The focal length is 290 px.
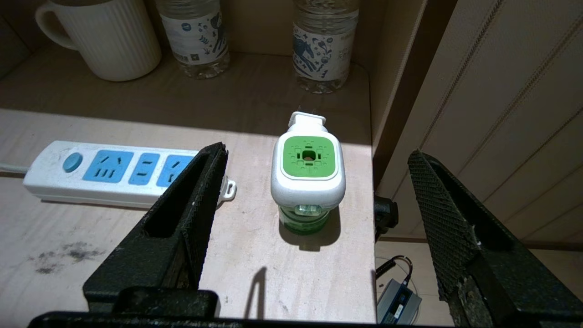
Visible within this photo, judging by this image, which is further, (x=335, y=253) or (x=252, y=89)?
(x=252, y=89)

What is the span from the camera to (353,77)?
1.284 ft

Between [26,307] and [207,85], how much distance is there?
28.4 cm

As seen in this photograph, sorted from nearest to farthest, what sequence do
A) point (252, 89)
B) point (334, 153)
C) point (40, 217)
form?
point (334, 153), point (40, 217), point (252, 89)

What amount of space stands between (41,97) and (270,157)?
330 mm

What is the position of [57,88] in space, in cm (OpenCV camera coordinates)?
(-32.4, -10.2, 39.4)

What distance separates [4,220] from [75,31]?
0.22 m

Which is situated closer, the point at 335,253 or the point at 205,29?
the point at 335,253

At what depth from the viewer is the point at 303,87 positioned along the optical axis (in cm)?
37.4

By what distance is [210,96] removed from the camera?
1.221 feet

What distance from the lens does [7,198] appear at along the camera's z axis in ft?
0.99

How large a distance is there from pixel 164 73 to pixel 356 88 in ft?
0.87

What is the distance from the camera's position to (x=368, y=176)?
0.30 metres

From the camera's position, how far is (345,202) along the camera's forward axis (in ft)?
0.92

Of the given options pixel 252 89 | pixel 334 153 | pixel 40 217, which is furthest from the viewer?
pixel 252 89

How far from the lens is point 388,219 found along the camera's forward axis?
1.036 ft

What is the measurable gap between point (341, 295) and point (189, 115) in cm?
26.2

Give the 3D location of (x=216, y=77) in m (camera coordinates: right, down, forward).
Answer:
(-0.105, -0.115, 0.392)

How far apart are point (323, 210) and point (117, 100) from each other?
32.0 cm

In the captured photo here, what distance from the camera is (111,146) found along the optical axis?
0.931 ft

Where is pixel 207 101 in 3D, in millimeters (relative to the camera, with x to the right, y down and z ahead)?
(-109, -78, 367)

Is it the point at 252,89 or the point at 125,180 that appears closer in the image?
the point at 125,180

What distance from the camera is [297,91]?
0.38 m
